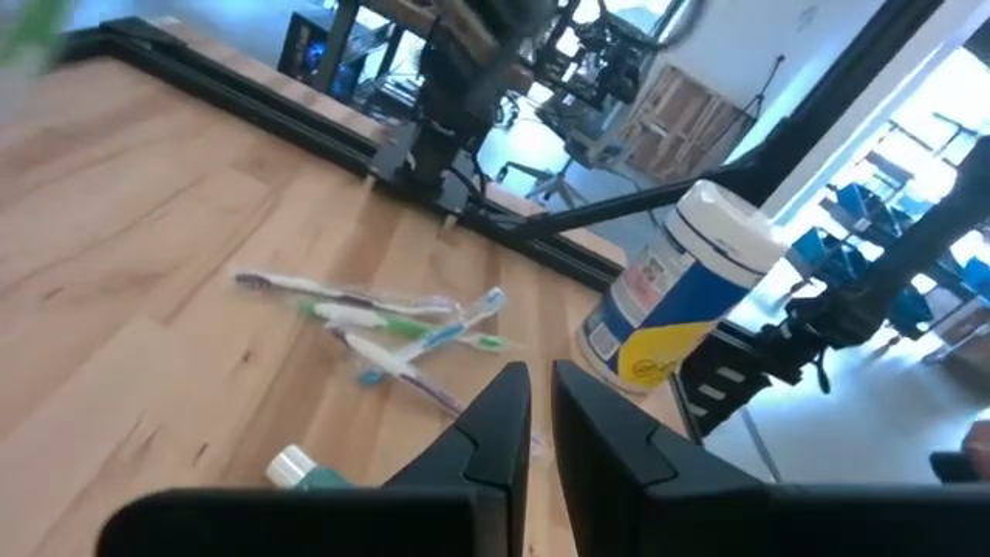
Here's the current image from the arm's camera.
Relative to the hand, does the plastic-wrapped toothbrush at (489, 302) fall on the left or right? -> Left
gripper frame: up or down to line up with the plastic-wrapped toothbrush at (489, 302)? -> Down
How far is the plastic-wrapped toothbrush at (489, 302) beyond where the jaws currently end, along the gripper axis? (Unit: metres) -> 0.373 metres
